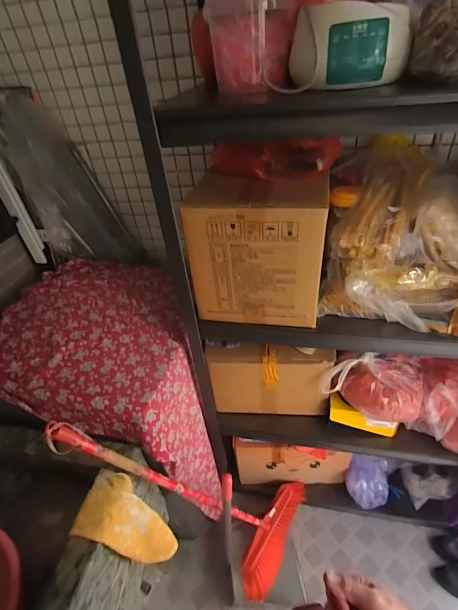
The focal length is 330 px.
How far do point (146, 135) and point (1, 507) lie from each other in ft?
3.179

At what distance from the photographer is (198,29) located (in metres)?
0.692

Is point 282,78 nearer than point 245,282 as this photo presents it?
Yes

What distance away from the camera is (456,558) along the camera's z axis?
42.37 inches

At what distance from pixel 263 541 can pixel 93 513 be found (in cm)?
74.2

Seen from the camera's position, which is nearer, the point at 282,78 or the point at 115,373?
the point at 282,78

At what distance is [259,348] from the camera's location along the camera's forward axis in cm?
95.7

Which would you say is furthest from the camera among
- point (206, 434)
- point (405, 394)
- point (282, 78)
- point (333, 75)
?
point (206, 434)

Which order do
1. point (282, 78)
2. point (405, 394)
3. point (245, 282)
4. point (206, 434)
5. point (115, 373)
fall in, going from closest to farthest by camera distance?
point (282, 78) < point (245, 282) < point (115, 373) < point (405, 394) < point (206, 434)

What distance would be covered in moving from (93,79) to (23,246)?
567 millimetres

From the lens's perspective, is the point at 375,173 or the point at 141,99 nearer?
the point at 141,99

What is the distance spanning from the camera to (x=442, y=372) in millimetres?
912

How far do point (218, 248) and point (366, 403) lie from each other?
58.5cm

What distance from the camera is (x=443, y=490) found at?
1.160 m

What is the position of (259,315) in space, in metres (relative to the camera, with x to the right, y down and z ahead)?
(0.071, 0.023, 0.769)

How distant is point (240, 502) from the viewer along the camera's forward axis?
1403 millimetres

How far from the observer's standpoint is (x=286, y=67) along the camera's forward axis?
1.864 ft

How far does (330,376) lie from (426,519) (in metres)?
0.697

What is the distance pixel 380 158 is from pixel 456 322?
416 millimetres

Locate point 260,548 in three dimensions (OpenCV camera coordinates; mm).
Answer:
(104, 813, 1106)

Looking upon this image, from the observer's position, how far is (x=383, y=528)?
1176mm

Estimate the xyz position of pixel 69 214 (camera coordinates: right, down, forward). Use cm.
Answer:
(-49.2, -28.0, 102.5)

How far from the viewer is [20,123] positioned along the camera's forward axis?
2.826 feet
